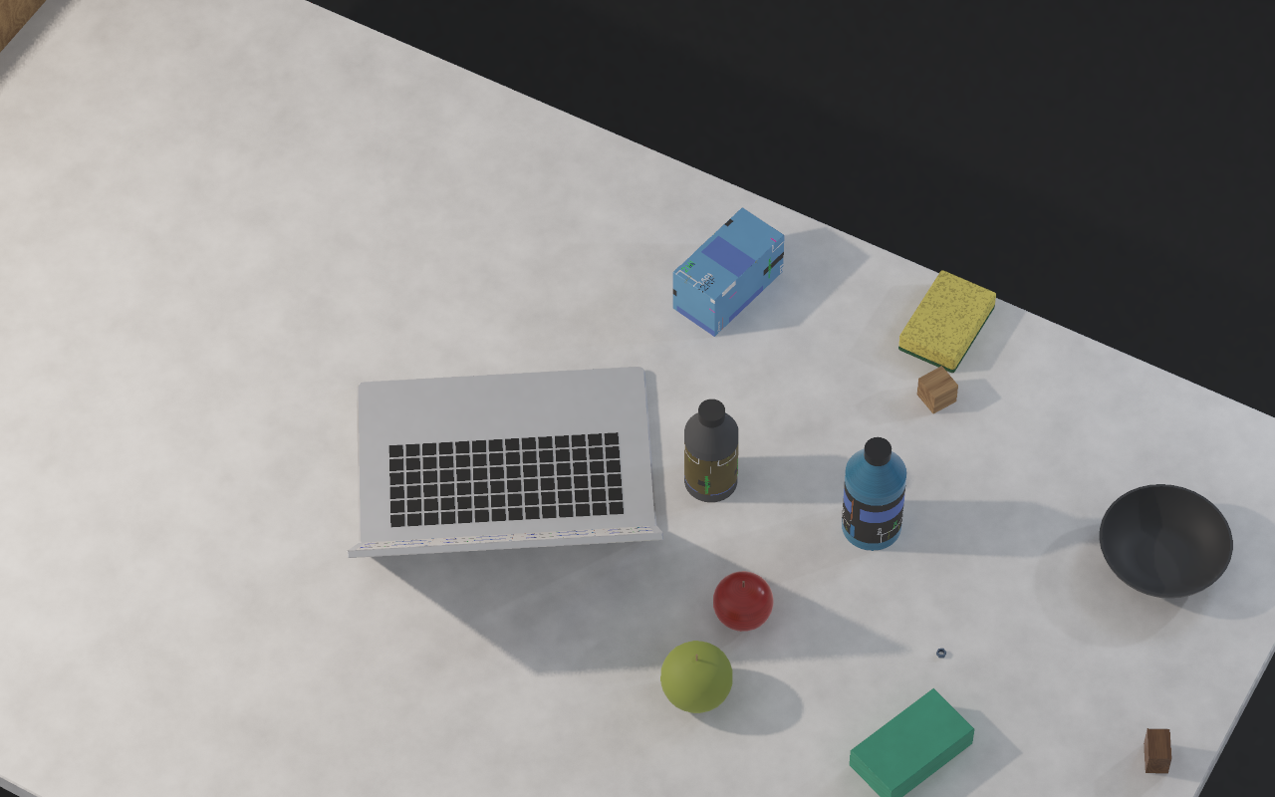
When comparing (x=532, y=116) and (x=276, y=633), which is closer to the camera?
(x=276, y=633)

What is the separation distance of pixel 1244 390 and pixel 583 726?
140.6 cm

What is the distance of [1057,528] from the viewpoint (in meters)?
3.749

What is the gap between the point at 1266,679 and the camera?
435.7 centimetres

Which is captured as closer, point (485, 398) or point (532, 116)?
point (485, 398)

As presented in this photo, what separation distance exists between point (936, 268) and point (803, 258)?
811 millimetres

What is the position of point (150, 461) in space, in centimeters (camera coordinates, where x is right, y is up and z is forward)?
(-55.9, -7.3, 381.6)

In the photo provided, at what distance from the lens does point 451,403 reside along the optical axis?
384.3 centimetres

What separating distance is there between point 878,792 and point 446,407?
692mm

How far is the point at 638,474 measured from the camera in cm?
378.3

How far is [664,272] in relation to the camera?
3963mm

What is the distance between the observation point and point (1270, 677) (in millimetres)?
4359

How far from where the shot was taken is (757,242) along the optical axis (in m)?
3.896

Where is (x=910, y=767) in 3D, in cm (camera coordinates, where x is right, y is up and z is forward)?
(29.1, -39.3, 353.8)

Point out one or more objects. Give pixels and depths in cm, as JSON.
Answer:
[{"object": "bowl", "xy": [1165, 541], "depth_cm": 373.3}]

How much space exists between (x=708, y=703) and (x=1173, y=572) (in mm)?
555

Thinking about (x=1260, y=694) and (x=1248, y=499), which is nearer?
(x=1248, y=499)

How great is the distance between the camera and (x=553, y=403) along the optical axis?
3841 mm
